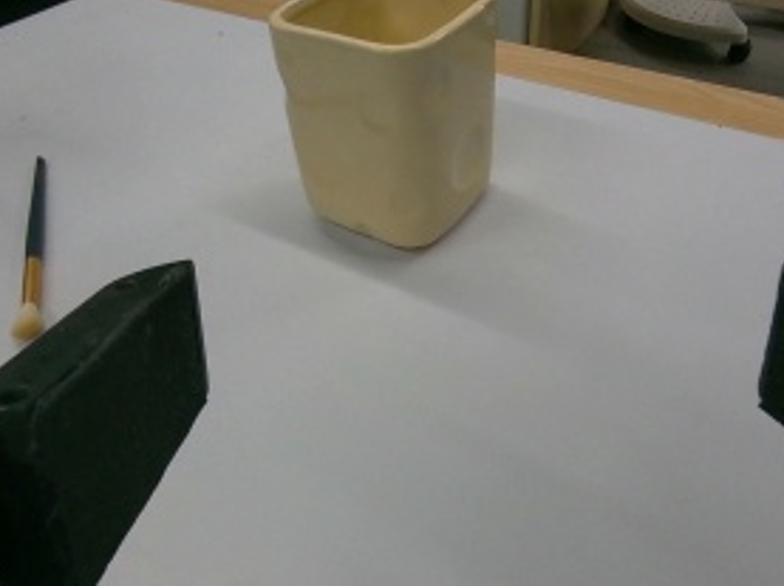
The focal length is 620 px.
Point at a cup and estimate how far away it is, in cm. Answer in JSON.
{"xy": [386, 100], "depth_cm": 24.4}
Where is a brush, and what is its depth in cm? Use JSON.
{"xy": [32, 247], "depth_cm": 31.5}
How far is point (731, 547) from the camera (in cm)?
19.6
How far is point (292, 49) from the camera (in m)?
0.25
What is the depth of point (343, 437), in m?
0.23
